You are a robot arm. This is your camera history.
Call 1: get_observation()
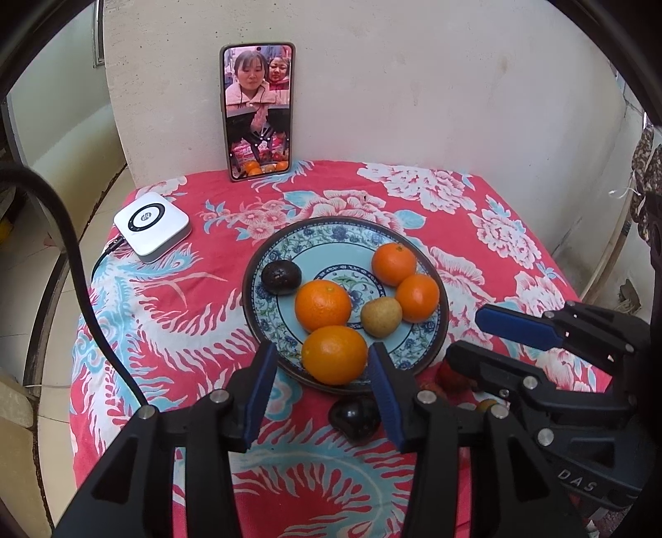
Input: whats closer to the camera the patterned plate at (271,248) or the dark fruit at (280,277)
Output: The dark fruit
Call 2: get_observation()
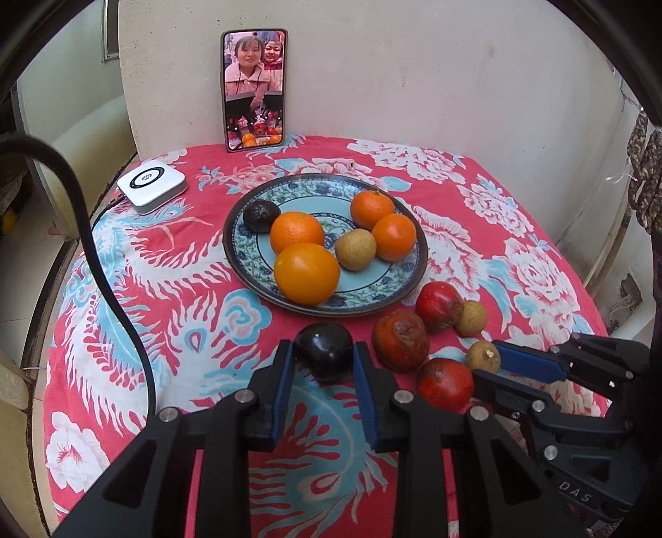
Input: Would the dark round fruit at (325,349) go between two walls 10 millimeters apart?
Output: No
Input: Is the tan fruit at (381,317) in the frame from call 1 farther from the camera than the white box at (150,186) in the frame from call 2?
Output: No
